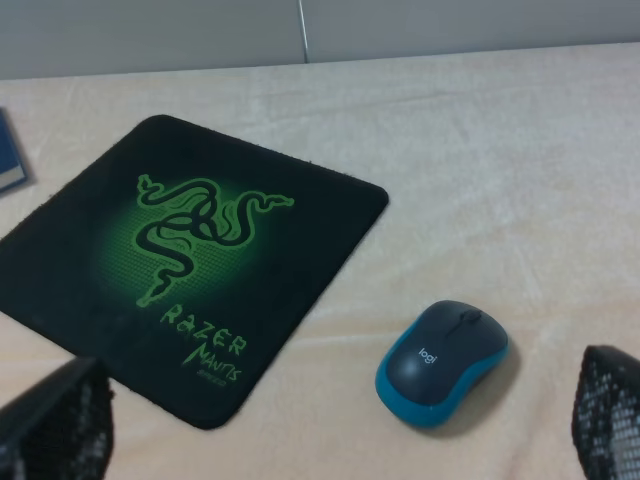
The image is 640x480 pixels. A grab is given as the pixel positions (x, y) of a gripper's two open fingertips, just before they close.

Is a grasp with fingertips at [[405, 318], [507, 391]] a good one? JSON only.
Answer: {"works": true}

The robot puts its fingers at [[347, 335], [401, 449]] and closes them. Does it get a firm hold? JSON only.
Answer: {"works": false, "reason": "slips"}

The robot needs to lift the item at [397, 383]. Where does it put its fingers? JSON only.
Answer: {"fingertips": [[393, 334], [493, 403]]}

